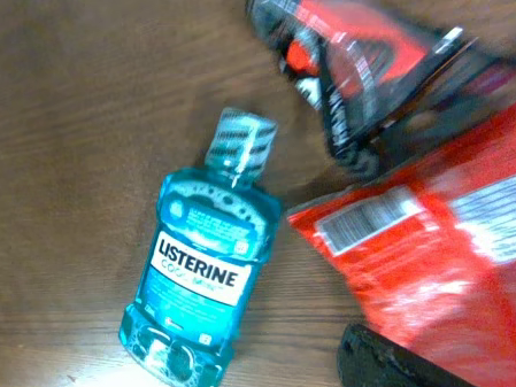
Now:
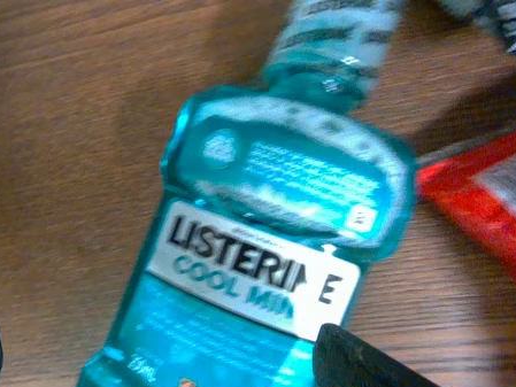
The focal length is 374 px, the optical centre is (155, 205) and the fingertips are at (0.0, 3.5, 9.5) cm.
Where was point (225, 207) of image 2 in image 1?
[180, 238]
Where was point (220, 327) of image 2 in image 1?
[180, 294]
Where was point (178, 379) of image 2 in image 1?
[164, 316]
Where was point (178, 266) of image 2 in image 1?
[163, 264]
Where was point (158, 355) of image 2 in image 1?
[155, 305]
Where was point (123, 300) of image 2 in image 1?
[143, 276]
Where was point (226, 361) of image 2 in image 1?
[184, 310]
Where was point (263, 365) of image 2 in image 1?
[201, 313]
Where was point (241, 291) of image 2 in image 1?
[189, 278]
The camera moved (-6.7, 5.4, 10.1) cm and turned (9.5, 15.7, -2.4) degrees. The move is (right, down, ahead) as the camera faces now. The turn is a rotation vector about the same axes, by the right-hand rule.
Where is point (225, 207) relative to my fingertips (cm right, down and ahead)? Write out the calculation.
Match in image 1: (180, 238)
Lens distortion: small
Corrected for the turn = (180, 238) rotated by (-9.5, -15.7, 2.4) degrees = (72, 303)
Parallax in x = 72 − 225 = -153 px
Pixels from centre = 72 − 155 = -83 px
Depth = (focal length × move right − pixels from centre × move ahead) / parallax = (374 × (-6.7) − (-83) × 10.1) / (-153) = (-2505.8 − (-838.3)) / (-153) = -1667.5 / (-153) = 10.9 cm
Right of the camera = (x − centre x) × depth / focal length = (225 − 155) × 10.9 / 374 = 2.0 cm
Down from the camera = (y − centre y) × depth / focal length = (207 − 205) × 10.9 / 374 = 0.1 cm
Offset = (right, down, depth) − fingertips = (2.0, 0.1, 10.9) − (0.0, 3.5, 9.5) = (2.0, -3.4, 1.4) cm
Between the fingers? no
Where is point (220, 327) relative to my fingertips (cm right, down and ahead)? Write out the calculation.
Match in image 1: (180, 294)
Lens distortion: small
Corrected for the turn = (180, 294) rotated by (-9.5, -15.7, 2.4) degrees = (69, 365)
Parallax in x = 69 − 220 = -151 px
Pixels from centre = 69 − 155 = -86 px
Depth = (focal length × move right − pixels from centre × move ahead) / parallax = (374 × (-6.7) − (-86) × 10.1) / (-151) = (-2505.8 − (-868.6)) / (-151) = -1637.2 / (-151) = 10.8 cm
Right of the camera = (x − centre x) × depth / focal length = (220 − 155) × 10.8 / 374 = 1.9 cm
Down from the camera = (y − centre y) × depth / focal length = (327 − 205) × 10.8 / 374 = 3.5 cm
Offset = (right, down, depth) − fingertips = (1.9, 3.5, 10.8) − (0.0, 3.5, 9.5) = (1.9, 0.0, 1.3) cm
Between the fingers? maybe
